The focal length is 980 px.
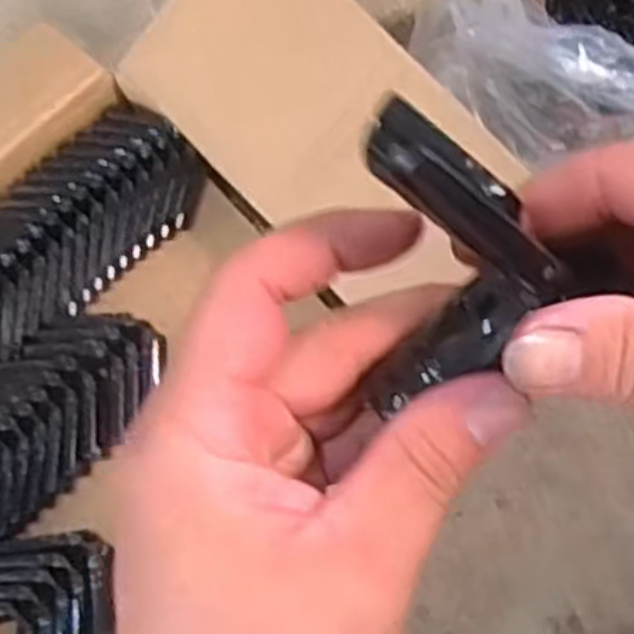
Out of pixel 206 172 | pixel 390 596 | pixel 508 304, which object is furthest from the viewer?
pixel 206 172

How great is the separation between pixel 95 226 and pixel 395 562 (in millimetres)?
466

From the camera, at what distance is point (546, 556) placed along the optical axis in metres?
0.67

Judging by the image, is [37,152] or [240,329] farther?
[37,152]

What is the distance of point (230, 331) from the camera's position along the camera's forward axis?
0.24 m

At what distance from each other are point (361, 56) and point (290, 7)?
0.168ft

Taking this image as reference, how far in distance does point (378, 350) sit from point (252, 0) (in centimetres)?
37.7

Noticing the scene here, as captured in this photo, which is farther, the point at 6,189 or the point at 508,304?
the point at 6,189

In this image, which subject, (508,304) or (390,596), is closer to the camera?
(390,596)

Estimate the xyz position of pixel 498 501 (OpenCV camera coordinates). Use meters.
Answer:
(0.127, 0.128, 0.675)

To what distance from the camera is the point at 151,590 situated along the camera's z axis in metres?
0.23

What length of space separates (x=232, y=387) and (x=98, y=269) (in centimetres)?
43.5

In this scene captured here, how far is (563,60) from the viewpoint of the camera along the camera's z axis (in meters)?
0.61

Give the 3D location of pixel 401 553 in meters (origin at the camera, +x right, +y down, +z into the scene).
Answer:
(0.020, 0.056, 0.230)

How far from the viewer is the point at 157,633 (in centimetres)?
22.7

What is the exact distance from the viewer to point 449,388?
0.799 ft

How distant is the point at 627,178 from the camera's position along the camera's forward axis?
0.791 feet

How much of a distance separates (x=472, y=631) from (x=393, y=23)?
1.532ft

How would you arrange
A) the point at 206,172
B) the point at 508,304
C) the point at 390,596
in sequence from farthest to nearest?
the point at 206,172 → the point at 508,304 → the point at 390,596

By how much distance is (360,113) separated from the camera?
0.59 meters

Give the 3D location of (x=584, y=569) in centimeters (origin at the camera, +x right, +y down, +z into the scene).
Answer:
(18.5, 17.4, 66.3)

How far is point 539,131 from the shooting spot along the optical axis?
0.64m

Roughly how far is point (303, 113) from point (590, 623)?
1.280 ft
